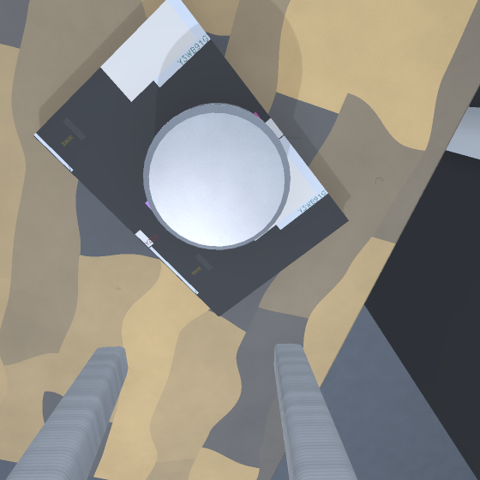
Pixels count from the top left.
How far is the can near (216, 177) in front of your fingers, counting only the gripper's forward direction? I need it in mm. The fingertips would draw level with the can near (216, 177) after a forward move of 133 mm.
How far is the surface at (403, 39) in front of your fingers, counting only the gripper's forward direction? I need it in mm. The fingertips would draw level with the surface at (403, 39) after a forward move of 182 mm.
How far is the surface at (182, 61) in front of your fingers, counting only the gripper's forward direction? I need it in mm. The fingertips would draw level with the surface at (182, 61) after a forward move of 168 mm.
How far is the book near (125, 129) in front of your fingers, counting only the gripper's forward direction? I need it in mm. The fingertips would draw level with the book near (125, 129) after a forward move of 167 mm.
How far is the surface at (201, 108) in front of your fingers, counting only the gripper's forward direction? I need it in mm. The fingertips would draw level with the surface at (201, 108) after a forward move of 136 mm.
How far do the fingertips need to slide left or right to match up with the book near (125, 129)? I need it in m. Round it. The side offset from the fingertips to the book near (125, 129) works out to 0.06 m to the left.
